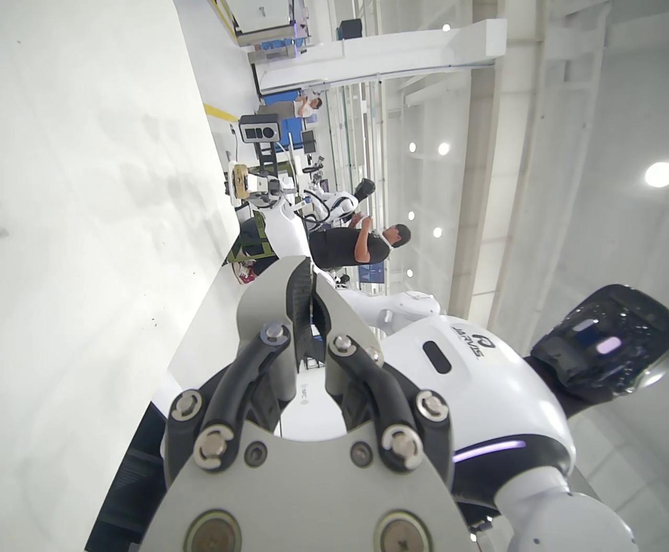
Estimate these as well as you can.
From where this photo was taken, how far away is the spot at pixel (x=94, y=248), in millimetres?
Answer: 257
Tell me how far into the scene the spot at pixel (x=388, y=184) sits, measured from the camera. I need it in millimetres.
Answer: 5625
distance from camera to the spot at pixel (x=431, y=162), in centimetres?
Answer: 458.0
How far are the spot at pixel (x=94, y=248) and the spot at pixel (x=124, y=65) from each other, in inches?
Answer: 11.7
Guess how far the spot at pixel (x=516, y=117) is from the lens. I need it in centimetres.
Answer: 289.6
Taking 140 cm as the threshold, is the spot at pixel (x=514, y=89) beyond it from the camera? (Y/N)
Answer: Y
